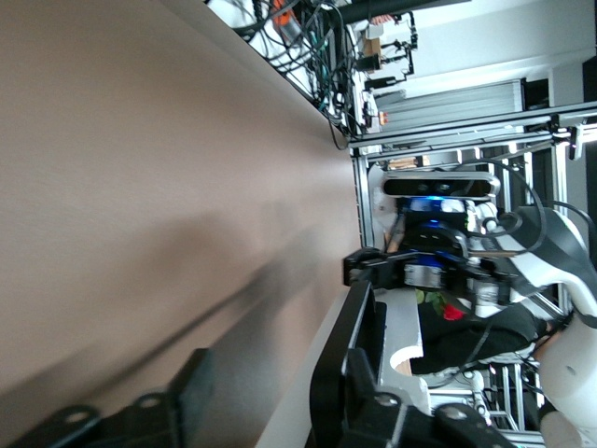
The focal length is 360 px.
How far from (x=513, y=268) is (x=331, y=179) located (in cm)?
63.7

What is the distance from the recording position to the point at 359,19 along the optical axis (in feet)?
3.481

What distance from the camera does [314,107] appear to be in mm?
871

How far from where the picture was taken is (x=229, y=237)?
15.31 inches

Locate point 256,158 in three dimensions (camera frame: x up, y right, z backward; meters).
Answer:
(0.092, -0.060, -0.478)

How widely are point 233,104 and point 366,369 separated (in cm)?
36.6

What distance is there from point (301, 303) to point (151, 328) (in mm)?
378

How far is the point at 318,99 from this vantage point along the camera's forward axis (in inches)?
35.19

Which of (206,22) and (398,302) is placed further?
(206,22)

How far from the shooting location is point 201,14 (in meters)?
0.369

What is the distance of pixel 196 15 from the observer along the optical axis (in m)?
0.359

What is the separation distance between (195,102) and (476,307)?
33.6 centimetres

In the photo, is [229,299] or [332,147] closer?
[229,299]

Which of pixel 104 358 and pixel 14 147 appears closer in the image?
pixel 14 147

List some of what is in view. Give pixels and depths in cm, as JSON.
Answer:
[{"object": "handle", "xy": [359, 318], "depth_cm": 20.4}]

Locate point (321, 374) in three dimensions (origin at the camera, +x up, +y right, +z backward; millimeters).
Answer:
(-63, 9, -156)

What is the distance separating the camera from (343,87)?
1112 millimetres

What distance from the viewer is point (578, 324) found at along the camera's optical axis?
0.510m
